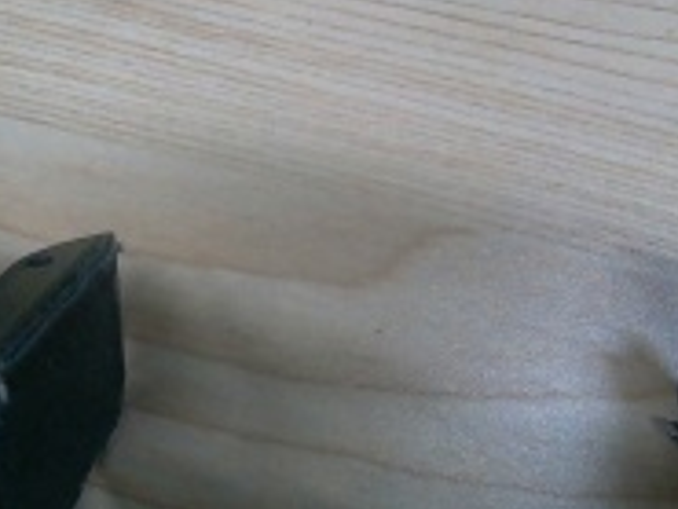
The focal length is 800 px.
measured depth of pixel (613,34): 136 mm
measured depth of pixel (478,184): 121 mm
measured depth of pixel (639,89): 130 mm
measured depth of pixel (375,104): 128 mm
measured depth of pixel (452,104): 128 mm
